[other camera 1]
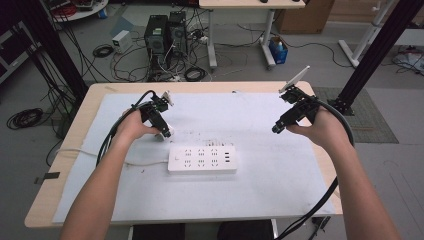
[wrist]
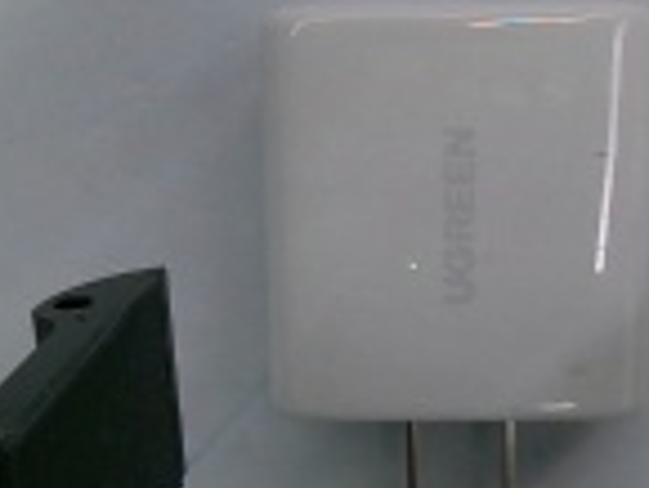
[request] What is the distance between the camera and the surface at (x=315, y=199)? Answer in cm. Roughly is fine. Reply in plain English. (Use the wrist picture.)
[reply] From where the picture was taken, the surface at (x=315, y=199) is about 11 cm away.
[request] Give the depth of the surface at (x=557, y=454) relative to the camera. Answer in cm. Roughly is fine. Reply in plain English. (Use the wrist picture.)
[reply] The depth at the surface at (x=557, y=454) is 14 cm.
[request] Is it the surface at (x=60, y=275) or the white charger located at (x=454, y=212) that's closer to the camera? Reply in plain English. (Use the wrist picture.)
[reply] Of the white charger located at (x=454, y=212) and the surface at (x=60, y=275), the one nearer the lens is the white charger located at (x=454, y=212).
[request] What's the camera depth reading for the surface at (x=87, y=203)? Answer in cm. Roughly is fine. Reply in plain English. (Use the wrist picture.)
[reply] From where the picture was taken, the surface at (x=87, y=203) is about 15 cm away.
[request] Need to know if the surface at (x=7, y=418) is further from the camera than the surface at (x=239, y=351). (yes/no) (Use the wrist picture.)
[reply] No
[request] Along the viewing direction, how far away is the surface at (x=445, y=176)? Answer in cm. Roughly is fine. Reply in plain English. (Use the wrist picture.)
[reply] Measured from the camera, the surface at (x=445, y=176) is 11 cm away.
